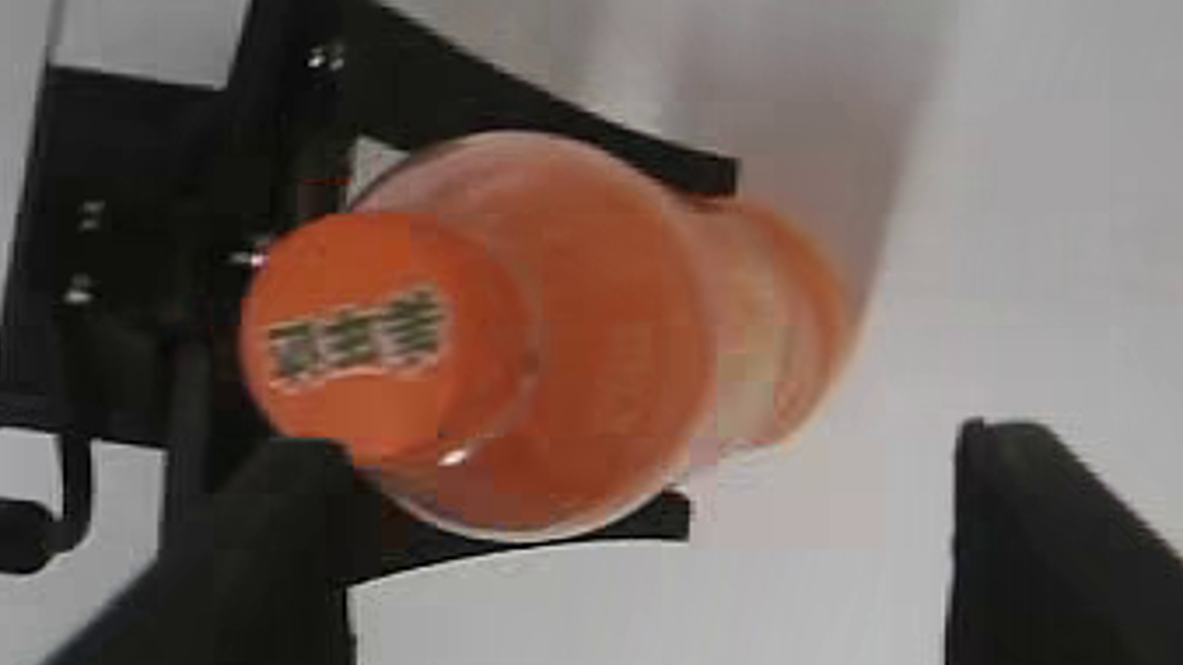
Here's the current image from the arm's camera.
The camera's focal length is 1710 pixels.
A grasp on the cap @ (386, 330) requires a jaw opening of about 0.03 metres.
The distance from the cap @ (386, 330) to the bottle @ (533, 337) is 0.02 metres.
